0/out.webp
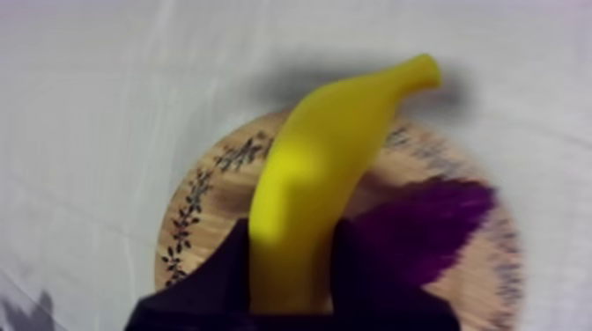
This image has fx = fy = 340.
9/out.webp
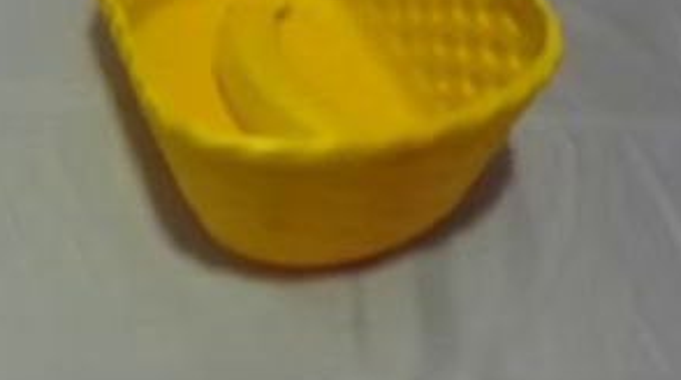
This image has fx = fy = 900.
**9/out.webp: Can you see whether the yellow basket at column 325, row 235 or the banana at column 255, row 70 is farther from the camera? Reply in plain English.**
The banana is the farther one.

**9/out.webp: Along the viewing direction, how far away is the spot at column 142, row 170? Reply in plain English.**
Roughly 42.0 cm from the viewpoint.

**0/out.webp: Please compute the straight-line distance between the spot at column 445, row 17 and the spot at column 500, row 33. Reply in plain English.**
approx 4.7 cm

